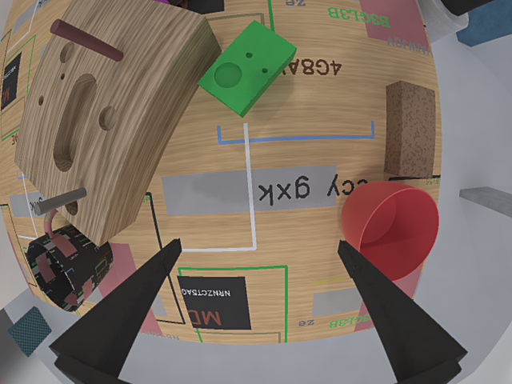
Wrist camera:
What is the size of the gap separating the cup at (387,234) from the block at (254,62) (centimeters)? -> 13cm.
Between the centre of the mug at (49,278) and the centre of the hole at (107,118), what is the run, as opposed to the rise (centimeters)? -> 20cm.
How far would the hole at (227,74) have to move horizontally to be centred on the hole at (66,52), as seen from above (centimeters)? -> 16cm.
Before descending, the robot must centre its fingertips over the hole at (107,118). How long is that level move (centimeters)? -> 14cm.
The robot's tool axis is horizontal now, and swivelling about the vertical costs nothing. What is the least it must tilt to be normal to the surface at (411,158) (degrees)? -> 90°.
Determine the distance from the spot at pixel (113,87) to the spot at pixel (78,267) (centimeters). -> 19cm.
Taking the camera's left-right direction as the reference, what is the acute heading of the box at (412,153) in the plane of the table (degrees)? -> 89°.
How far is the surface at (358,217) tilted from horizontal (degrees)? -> 88°.
